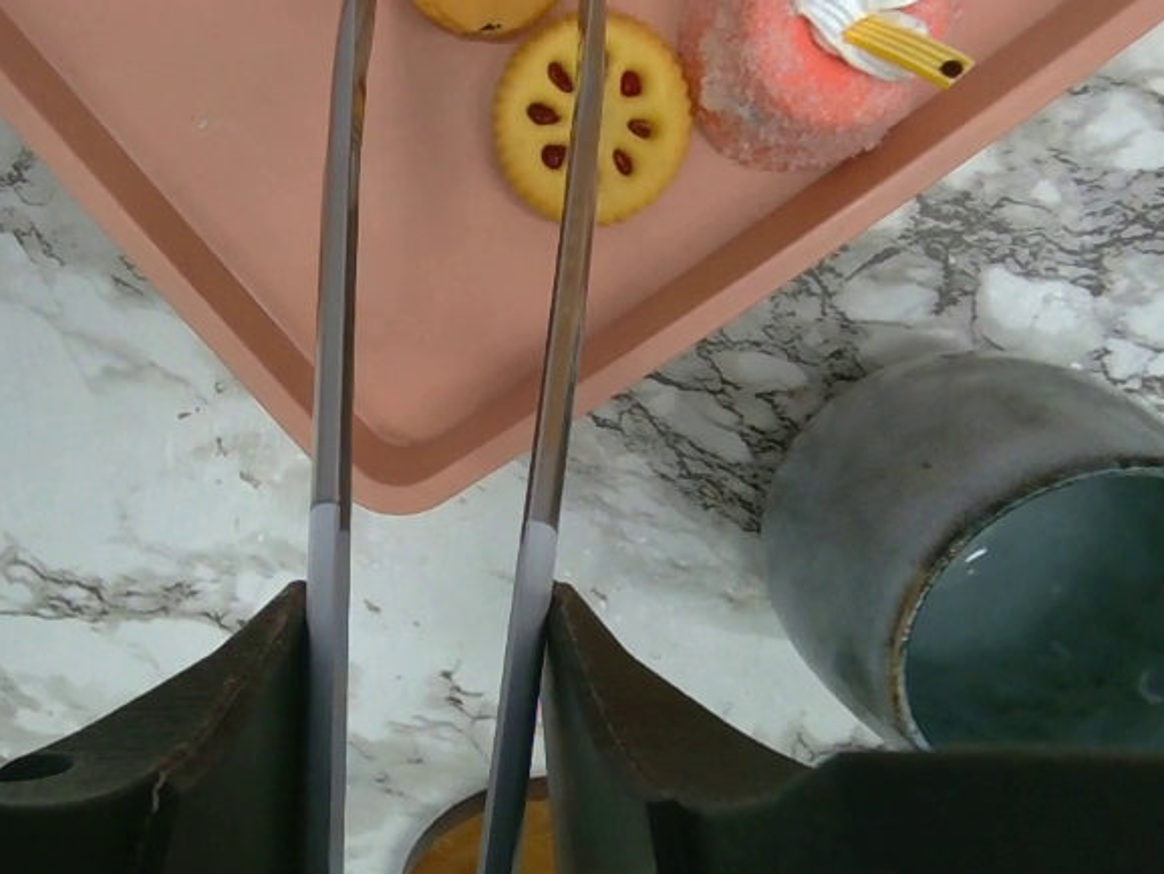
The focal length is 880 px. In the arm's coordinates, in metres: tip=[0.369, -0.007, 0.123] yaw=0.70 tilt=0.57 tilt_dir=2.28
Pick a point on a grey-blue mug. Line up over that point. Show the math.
Grey-blue mug: pixel (1032, 568)
Spot straight below the gripper: (442, 483)
Gap right in the picture ≈ 0.164 m
Gap up in the picture ≈ -0.031 m
Picture right, in the arm's axes = (cos(yaw), sin(yaw)) = (cos(0.70), sin(0.70)) = (0.765, 0.644)
Picture up, in the arm's axes = (-sin(yaw), cos(yaw)) = (-0.644, 0.765)
Move = gap right × picture right + gap up × picture up = 0.164 × (0.765, 0.644) + (-0.031) × (-0.644, 0.765) = (0.145, 0.082) m
Target = tip + move = (0.369, -0.007) + (0.145, 0.082) = (0.514, 0.075) m
Distance to move = √(0.145² + 0.082²) = 0.167 m
Already lined up (within 0.02 m)? 0.167 ≥ 0.02, so no
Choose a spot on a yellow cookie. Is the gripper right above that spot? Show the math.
Yellow cookie: pixel (645, 101)
Spot straight below the gripper: (442, 483)
Gap right in the picture ≈ 0.046 m
Gap up in the picture ≈ 0.087 m
Picture right, in the arm's axes = (cos(yaw), sin(yaw)) = (cos(0.70), sin(0.70)) = (0.765, 0.644)
Picture up, in the arm's axes = (-sin(yaw), cos(yaw)) = (-0.644, 0.765)
Move = gap right × picture right + gap up × picture up = 0.046 × (0.765, 0.644) + 0.087 × (-0.644, 0.765) = (-0.021, 0.096) m
Target = tip + move = (0.369, -0.007) + (-0.021, 0.096) = (0.348, 0.089) m
Distance to move = √((-0.021)² + 0.096²) = 0.098 m
Lined up (within 0.02 m)? 0.098 ≥ 0.02, so no
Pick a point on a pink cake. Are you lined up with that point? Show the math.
Pink cake: pixel (794, 111)
Spot straight below the gripper: (442, 483)
Gap right in the picture ≈ 0.073 m
Gap up in the picture ≈ 0.084 m
Picture right, in the arm's axes = (cos(yaw), sin(yaw)) = (cos(0.70), sin(0.70)) = (0.765, 0.644)
Picture up, in the arm's axes = (-sin(yaw), cos(yaw)) = (-0.644, 0.765)
Move = gap right × picture right + gap up × picture up = 0.073 × (0.765, 0.644) + 0.084 × (-0.644, 0.765) = (0.002, 0.111) m
Target = tip + move = (0.369, -0.007) + (0.002, 0.111) = (0.371, 0.104) m
Distance to move = √(0.002² + 0.111²) = 0.111 m
Lined up (within 0.02 m)? 0.111 ≥ 0.02, so no
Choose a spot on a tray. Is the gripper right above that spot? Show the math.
Tray: pixel (160, 91)
Spot straight below the gripper: (442, 483)
Gap right in the picture ≈ -0.067 m
Gap up in the picture ≈ 0.090 m
Picture right, in the arm's axes = (cos(yaw), sin(yaw)) = (cos(0.70), sin(0.70)) = (0.765, 0.644)
Picture up, in the arm's axes = (-sin(yaw), cos(yaw)) = (-0.644, 0.765)
Move = gap right × picture right + gap up × picture up = -0.067 × (0.765, 0.644) + 0.090 × (-0.644, 0.765) = (-0.109, 0.026) m
Target = tip + move = (0.369, -0.007) + (-0.109, 0.026) = (0.260, 0.019) m
Distance to move = √((-0.109)² + 0.026²) = 0.112 m
Lined up (within 0.02 m)? 0.112 ≥ 0.02, so no
